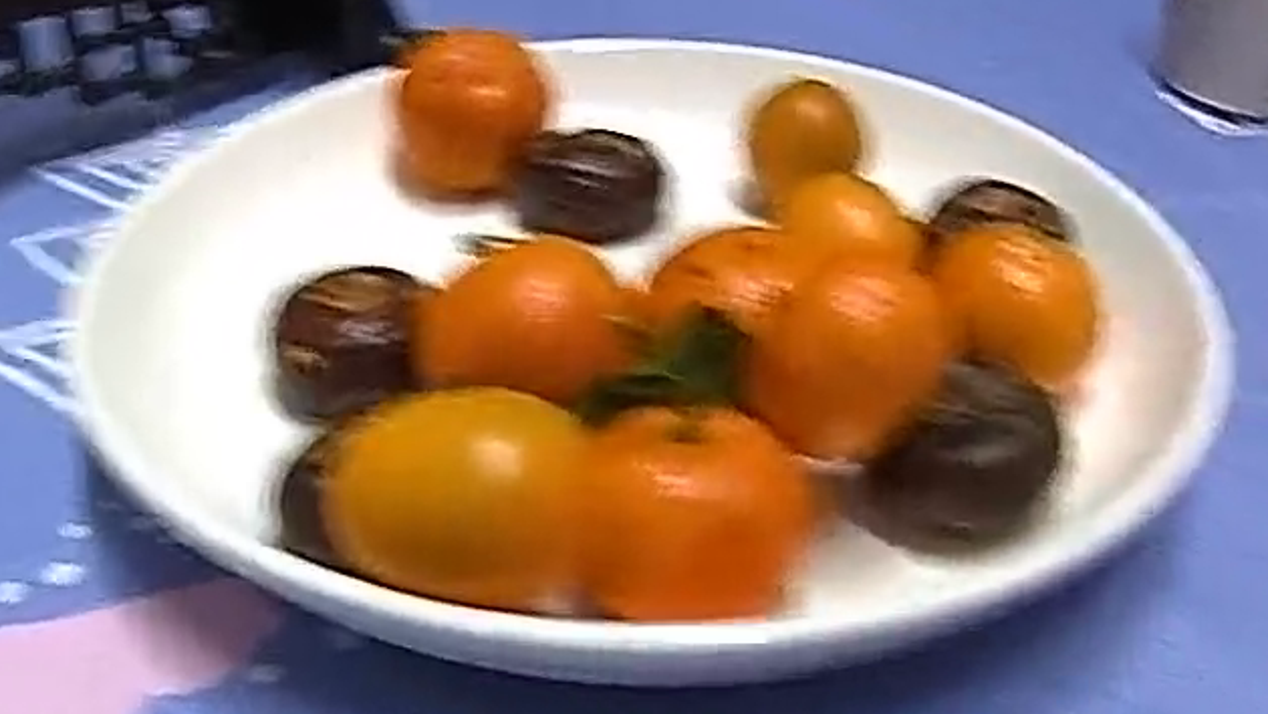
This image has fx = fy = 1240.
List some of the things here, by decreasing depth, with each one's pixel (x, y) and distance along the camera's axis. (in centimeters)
small orange fruit: [468, 101], 31.6 cm
dark brown fruit: [591, 186], 31.1 cm
small orange fruit: [803, 128], 30.8 cm
dark brown fruit: [976, 204], 28.2 cm
small orange fruit: [837, 214], 26.3 cm
white plate: [172, 380], 25.9 cm
dark brown fruit: [341, 341], 25.1 cm
small orange fruit: [740, 275], 24.1 cm
small orange fruit: [1025, 301], 23.9 cm
small orange fruit: [545, 317], 22.5 cm
dark brown fruit: [986, 448], 21.4 cm
small orange fruit: [859, 345], 20.1 cm
small orange fruit: [688, 513], 19.4 cm
small orange fruit: [474, 497], 17.8 cm

